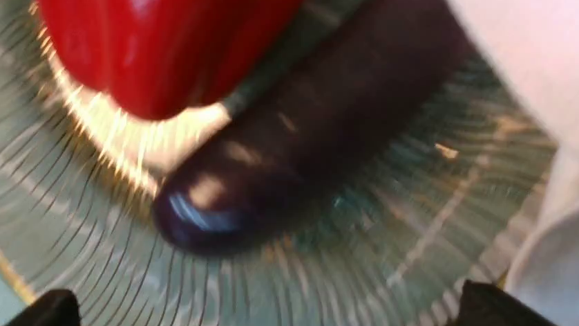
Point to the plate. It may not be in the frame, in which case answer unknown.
(176, 295)
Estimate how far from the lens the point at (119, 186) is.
About 20.9cm from the camera.
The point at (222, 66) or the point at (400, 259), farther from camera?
That's the point at (400, 259).
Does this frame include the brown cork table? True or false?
False.
